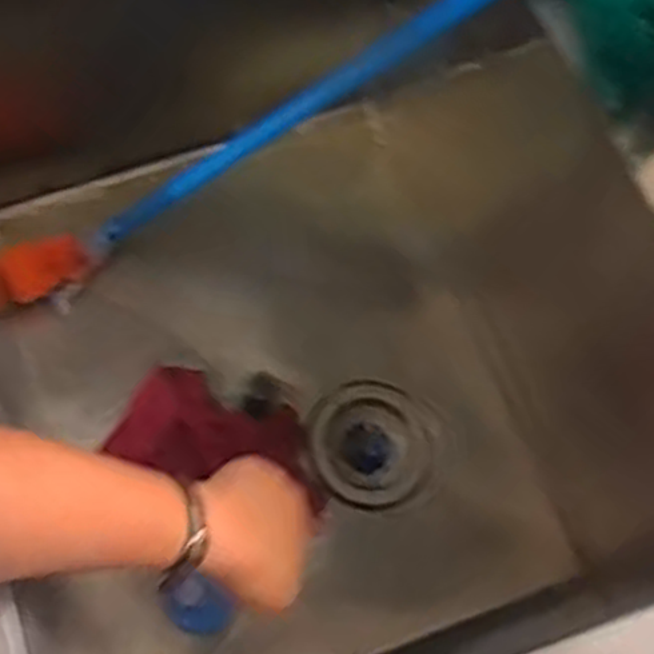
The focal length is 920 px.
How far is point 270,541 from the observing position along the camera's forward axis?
1.821 ft

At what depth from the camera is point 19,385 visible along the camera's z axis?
84.5 centimetres

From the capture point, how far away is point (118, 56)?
0.83 metres

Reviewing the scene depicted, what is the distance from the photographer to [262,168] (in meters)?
0.95

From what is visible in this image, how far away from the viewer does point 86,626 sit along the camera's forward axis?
0.78m

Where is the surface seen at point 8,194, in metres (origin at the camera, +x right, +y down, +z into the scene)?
(-0.320, -0.133, 0.891)

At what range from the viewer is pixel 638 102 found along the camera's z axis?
24.35 inches

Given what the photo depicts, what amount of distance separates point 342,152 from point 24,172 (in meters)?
0.33

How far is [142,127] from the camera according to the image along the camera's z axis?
90.1cm

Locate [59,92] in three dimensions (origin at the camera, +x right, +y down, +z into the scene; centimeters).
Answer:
(-25.1, -22.0, 83.0)

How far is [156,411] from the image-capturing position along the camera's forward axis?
82.5cm

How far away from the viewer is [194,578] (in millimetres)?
790

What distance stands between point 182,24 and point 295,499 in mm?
460

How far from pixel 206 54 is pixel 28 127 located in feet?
0.60

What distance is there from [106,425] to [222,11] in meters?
0.40

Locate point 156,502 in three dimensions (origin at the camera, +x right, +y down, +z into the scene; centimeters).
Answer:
(-9.1, 9.2, 48.9)

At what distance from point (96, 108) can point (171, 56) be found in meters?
0.09
